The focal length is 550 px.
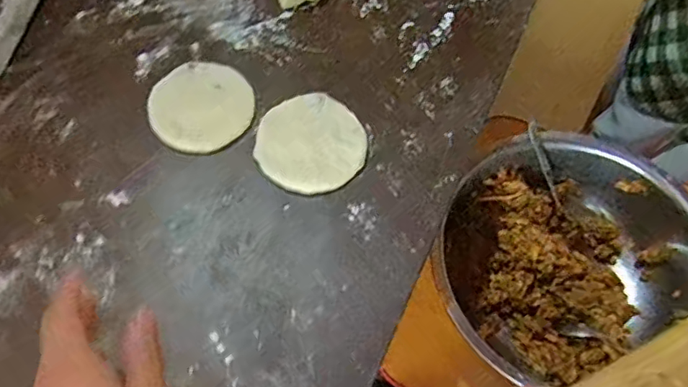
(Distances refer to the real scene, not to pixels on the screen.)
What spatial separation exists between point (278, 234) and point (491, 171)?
30.2cm

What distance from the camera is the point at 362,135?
1.684ft

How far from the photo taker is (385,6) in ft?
2.03

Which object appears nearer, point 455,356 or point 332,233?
point 332,233

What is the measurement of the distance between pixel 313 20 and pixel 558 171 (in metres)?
0.33

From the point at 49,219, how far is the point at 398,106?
339 millimetres

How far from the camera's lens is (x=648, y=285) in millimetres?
628

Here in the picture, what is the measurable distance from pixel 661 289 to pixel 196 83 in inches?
21.16

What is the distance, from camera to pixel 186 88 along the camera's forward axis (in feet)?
1.75

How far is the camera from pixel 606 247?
0.67m

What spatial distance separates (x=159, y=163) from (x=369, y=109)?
0.679 ft

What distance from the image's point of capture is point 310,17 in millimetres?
604

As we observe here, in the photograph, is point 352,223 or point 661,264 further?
point 661,264

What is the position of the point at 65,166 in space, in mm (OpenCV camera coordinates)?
(-258, -25, 493)

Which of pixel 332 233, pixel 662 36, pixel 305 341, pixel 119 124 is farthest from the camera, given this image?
pixel 662 36

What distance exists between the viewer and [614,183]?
64.2 centimetres

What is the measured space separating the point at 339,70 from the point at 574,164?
11.61 inches

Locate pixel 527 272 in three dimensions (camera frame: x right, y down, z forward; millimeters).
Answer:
(197, 87, 607)

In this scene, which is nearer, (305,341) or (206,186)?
(305,341)

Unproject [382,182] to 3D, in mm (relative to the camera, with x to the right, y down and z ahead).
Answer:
(33, -9, 498)

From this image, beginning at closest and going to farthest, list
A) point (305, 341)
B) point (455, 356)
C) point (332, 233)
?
point (305, 341)
point (332, 233)
point (455, 356)

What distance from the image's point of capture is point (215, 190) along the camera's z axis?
489mm

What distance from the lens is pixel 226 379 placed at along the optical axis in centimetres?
40.7
